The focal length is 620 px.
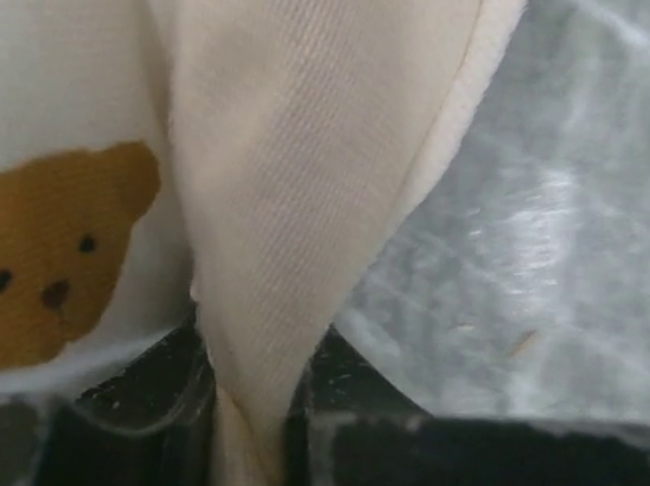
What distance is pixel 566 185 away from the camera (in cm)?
17.6

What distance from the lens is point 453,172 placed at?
17.7 centimetres

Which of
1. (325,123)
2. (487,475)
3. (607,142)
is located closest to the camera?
(487,475)

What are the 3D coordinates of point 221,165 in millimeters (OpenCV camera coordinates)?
(-13, -9, 76)

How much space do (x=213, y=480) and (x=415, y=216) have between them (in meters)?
0.112

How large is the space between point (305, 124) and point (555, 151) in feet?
0.392

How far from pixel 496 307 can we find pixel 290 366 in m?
0.121

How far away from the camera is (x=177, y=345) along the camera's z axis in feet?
0.326

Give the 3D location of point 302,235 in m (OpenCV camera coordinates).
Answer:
(-0.003, -0.001, 0.078)

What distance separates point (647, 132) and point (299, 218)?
13.3 cm

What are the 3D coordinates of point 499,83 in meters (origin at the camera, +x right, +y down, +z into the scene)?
(0.047, -0.043, 0.168)

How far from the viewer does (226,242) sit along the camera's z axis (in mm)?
77

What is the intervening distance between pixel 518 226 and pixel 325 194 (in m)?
0.117

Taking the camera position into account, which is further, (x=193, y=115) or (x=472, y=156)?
(x=472, y=156)

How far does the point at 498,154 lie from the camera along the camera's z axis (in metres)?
0.175

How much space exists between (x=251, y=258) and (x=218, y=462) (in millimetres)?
29

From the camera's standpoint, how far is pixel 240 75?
7.4 cm

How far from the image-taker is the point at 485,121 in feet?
0.564

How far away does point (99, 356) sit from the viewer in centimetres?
8.7

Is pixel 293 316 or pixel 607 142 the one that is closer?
pixel 293 316

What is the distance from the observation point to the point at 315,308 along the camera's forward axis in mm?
82

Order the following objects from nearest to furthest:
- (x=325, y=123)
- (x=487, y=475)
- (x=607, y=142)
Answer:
(x=487, y=475)
(x=325, y=123)
(x=607, y=142)
